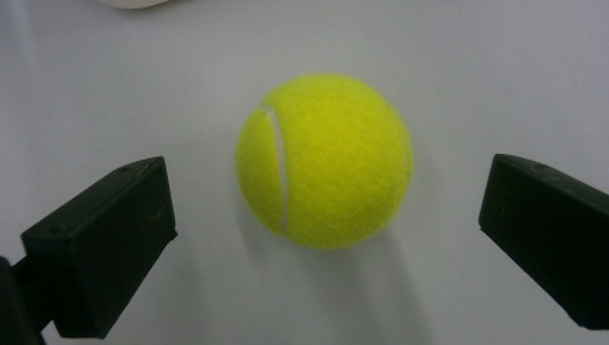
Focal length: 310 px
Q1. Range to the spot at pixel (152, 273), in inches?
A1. 5.6

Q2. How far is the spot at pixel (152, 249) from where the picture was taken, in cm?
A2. 8.0

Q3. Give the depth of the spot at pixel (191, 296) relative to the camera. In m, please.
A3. 0.142

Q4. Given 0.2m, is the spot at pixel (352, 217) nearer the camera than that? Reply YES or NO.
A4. YES

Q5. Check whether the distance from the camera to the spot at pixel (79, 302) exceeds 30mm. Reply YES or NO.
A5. YES

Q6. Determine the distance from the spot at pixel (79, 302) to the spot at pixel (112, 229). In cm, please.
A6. 1.4

